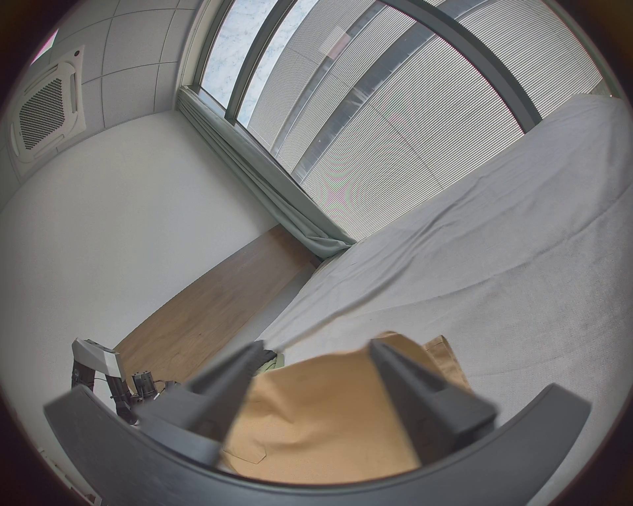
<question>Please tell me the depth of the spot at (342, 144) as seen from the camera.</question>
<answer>roughly 915 millimeters</answer>
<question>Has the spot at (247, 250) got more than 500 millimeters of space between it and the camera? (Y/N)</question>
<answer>Y</answer>
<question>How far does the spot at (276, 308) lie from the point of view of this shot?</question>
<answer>roughly 1051 millimeters</answer>
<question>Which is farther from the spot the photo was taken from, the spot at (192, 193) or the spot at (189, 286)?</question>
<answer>the spot at (192, 193)</answer>
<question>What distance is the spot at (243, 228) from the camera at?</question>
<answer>roughly 1196 millimeters</answer>
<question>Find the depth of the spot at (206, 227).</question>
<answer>roughly 1046 millimeters</answer>
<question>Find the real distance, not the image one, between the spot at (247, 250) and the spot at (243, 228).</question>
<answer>roughly 188 millimeters</answer>
